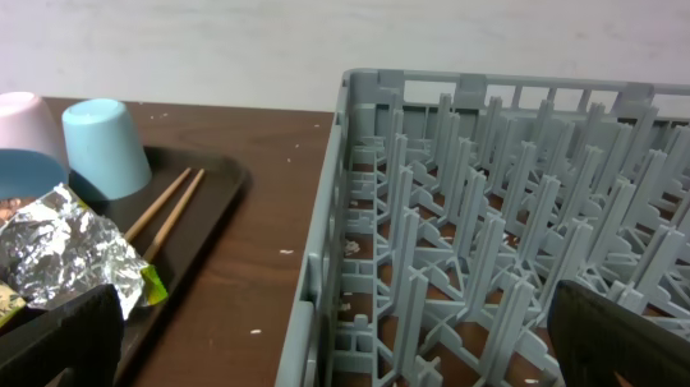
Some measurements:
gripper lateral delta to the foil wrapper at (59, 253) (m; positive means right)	-0.177
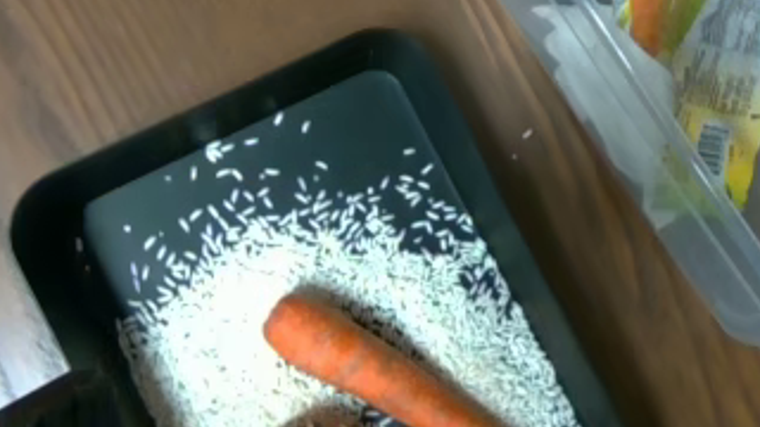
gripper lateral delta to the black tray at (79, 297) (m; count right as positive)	-0.177
